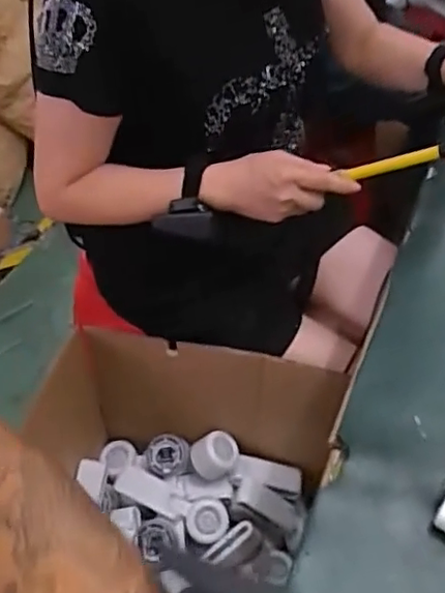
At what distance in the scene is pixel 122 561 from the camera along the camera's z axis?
346mm

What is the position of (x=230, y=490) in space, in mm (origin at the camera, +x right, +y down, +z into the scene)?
(11, 279, 919)

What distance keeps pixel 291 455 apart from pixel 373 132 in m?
0.67

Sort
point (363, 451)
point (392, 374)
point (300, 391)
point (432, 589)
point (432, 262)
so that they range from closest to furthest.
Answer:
point (432, 589)
point (363, 451)
point (392, 374)
point (432, 262)
point (300, 391)

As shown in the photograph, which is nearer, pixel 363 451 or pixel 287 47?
pixel 363 451

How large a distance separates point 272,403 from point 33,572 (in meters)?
0.54

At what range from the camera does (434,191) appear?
67.9cm

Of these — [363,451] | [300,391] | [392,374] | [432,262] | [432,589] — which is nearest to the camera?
[432,589]

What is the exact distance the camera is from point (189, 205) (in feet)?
2.15

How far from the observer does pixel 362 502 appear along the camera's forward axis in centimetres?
45.3

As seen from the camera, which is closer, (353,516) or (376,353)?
(353,516)

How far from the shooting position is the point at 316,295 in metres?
0.90

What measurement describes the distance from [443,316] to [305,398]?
275 millimetres

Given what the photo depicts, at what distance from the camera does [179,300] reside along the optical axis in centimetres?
84.6

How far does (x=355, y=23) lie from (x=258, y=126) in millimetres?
243

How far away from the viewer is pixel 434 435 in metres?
0.50

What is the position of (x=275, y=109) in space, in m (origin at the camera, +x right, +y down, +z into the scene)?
(0.059, -0.210, 0.686)

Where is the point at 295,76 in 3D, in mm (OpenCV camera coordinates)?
(82, -248, 688)

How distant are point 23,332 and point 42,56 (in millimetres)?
970

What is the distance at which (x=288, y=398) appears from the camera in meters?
0.83

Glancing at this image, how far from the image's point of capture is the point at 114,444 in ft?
3.25

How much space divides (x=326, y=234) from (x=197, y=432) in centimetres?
34.7

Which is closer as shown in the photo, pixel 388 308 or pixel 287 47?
pixel 388 308
